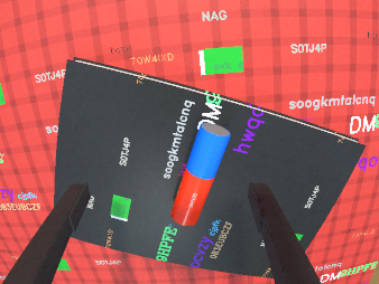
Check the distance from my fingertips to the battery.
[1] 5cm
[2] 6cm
1
